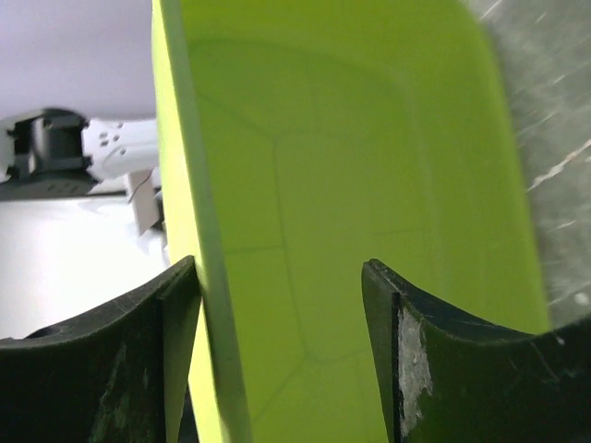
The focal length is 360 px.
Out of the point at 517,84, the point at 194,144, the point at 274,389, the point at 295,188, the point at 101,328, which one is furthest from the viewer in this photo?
the point at 517,84

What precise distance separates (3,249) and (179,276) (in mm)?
3536

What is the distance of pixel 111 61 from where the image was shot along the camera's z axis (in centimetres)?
64.5

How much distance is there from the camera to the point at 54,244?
294.0cm

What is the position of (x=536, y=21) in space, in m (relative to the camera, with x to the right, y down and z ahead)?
(0.162, -0.136, 0.248)

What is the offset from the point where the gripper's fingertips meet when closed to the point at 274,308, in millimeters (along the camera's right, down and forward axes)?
(-13, 37, 67)

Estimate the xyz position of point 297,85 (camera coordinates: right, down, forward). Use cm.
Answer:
(-0.3, -9.4, 25.4)

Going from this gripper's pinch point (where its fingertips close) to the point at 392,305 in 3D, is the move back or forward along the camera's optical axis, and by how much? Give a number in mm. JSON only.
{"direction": "back", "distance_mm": 43}

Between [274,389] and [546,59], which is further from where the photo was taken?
[546,59]

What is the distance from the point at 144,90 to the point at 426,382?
2.563ft

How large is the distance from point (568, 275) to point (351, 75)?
21.2 centimetres

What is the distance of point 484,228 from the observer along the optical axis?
0.879ft

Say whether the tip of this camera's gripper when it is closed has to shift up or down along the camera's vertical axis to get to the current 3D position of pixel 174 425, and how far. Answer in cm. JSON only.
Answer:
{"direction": "down", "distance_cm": 4.1}

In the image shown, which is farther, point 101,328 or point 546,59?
point 546,59

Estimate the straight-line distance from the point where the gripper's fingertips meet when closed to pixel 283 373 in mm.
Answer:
95

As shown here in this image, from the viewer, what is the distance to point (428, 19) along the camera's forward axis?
25.9cm

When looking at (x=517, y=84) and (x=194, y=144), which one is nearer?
(x=194, y=144)

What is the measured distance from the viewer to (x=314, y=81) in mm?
260

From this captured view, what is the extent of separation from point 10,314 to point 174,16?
340.4 centimetres

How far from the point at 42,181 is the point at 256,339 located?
35.0 centimetres

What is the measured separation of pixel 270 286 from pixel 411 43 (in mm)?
208

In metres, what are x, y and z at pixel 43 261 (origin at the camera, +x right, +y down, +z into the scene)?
(-2.066, 0.342, 2.869)

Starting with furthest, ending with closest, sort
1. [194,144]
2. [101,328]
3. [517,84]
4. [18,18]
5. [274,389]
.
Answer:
[18,18]
[517,84]
[274,389]
[194,144]
[101,328]

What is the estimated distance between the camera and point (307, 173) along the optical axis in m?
0.245

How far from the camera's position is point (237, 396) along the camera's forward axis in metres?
0.109

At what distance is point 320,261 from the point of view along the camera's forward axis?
236 millimetres

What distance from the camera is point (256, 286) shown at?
0.215 meters
